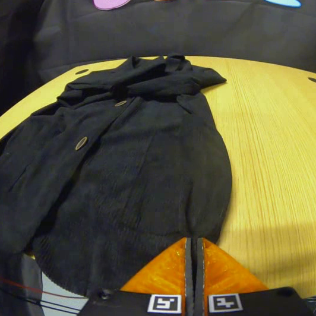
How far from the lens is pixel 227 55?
0.72m

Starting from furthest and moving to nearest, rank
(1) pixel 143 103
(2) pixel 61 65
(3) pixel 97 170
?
(2) pixel 61 65
(1) pixel 143 103
(3) pixel 97 170

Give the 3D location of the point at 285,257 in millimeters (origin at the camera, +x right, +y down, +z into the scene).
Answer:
(104, 93, 117)

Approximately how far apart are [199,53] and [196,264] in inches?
36.09

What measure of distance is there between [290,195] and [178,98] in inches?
9.79

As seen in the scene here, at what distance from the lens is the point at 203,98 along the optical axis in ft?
1.07

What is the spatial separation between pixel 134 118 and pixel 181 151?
10.7cm

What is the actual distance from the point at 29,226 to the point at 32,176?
0.245 ft

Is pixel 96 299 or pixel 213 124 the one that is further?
pixel 213 124

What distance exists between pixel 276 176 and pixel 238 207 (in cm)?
6.6

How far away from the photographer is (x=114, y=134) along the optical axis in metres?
0.25

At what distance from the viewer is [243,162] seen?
20.7 cm

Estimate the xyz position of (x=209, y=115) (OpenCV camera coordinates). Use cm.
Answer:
(7.5, -7.5, 28.3)

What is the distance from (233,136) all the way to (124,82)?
0.22 m

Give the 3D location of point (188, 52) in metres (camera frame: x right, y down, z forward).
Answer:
(0.114, -0.558, 0.780)

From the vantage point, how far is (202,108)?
298 mm

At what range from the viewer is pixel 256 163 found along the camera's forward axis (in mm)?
204

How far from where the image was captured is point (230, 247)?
0.446 ft

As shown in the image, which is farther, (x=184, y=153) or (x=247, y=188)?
(x=184, y=153)

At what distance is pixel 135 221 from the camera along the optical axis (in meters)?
0.16

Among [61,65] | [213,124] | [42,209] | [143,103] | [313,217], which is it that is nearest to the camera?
[313,217]

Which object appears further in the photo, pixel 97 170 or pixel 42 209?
pixel 97 170

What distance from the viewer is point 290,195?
0.16 metres
